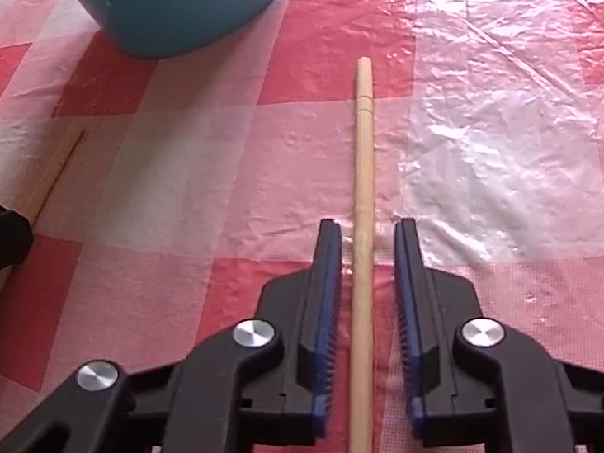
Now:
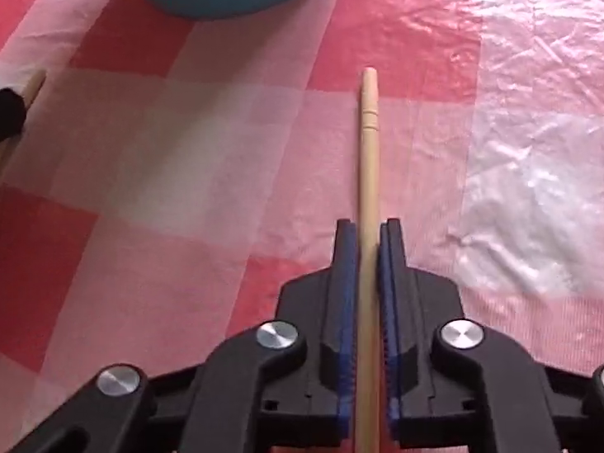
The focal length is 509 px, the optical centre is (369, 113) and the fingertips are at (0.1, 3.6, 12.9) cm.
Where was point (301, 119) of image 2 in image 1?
[254, 132]
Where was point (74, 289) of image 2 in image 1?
[66, 312]
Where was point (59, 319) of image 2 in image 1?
[55, 341]
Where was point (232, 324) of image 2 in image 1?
[202, 324]
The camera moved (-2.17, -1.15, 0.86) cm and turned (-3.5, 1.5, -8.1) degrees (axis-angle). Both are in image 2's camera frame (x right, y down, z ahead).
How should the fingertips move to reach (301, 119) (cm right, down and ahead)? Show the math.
In image 1: (254, 132)
Lens distortion: small
Without the rotation = (254, 132) rotated by (3.5, -1.5, 8.1) degrees = (241, 84)
Parallax in x = 241 − 301 = -60 px
Pixels from centre = 241 − 369 = -128 px
Depth = (focal length × move right − pixels from centre × move ahead) / parallax = (509 × (-2.17) − (-128) × 0.86) / (-60) = (-1104.53 − (-110.08)) / (-60) = -994.45 / (-60) = 16.6 cm
Right of the camera = (x − centre x) × depth / focal length = (301 − 369) × 16.6 / 509 = -2.2 cm
Down from the camera = (y − centre y) × depth / focal length = (119 − 113) × 16.6 / 509 = 0.2 cm
Offset = (right, down, depth) − fingertips = (-2.2, 0.2, 16.6) − (0.1, 3.6, 12.9) = (-2.3, -3.4, 3.7) cm
Would the fingertips close on that exact spot? no
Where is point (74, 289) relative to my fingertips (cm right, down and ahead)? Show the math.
In image 1: (66, 312)
Lens distortion: large, but it has little effect on this depth
Without the rotation = (66, 312) rotated by (3.5, -1.5, 8.1) degrees = (31, 235)
Parallax in y = 235 − 289 = -54 px
Pixels from centre = 235 − 113 = 122 px
Depth = (focal length × move down − pixels from centre × move ahead) / parallax = (509 × (-1.15) − 122 × 0.86) / (-54) = (-585.35 − 104.92) / (-54) = -690.27 / (-54) = 12.8 cm
Right of the camera ≈ -8.9 cm
Down from the camera ≈ 5.3 cm
Offset = (right, down, depth) − fingertips = (-8.9, 5.3, 12.8) − (0.1, 3.6, 12.9) = (-9.0, 1.7, -0.1) cm
Would the fingertips close on that exact spot? no
